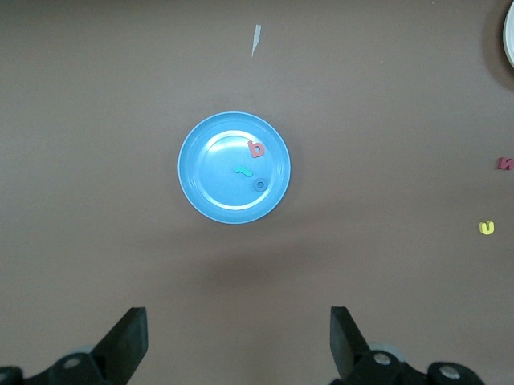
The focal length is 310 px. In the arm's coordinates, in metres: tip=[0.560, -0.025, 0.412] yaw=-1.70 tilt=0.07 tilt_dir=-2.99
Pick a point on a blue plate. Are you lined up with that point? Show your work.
Blue plate: at (234, 164)
Going straight down, the gripper lands at: (249, 194)
Offset right in the image ≈ -0.026 m
Offset up in the image ≈ 0.057 m
Image right, in the arm's axes = (cos(yaw), sin(yaw)) = (cos(-1.70), sin(-1.70)) = (-0.129, -0.992)
Image up, in the arm's axes = (-sin(yaw), cos(yaw)) = (0.992, -0.129)
Move = offset right * image right + offset up * image up = -0.026 * (-0.129, -0.992) + 0.057 * (0.992, -0.129) = (0.060, 0.018) m
New position = tip + move = (0.560, -0.025) + (0.060, 0.018) = (0.620, -0.007) m
Length of the move = sqrt(0.060^2 + 0.018^2) = 0.063 m
Lined up (within 0.02 m)? 0.063 >= 0.02, so no
